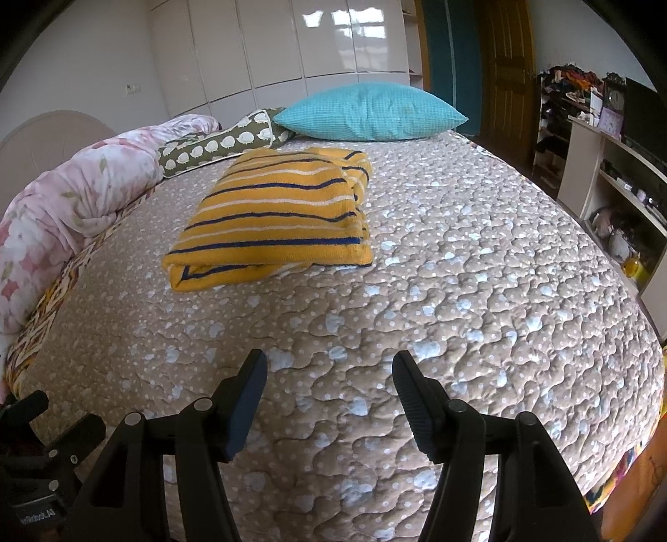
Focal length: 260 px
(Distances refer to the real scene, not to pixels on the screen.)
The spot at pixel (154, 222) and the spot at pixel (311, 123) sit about 393mm from each other.
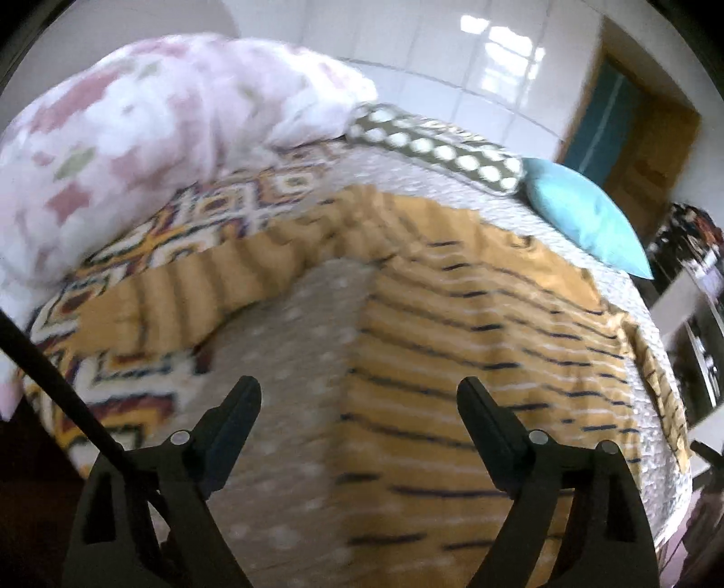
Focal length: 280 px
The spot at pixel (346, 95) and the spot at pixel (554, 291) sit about 582mm from each other.
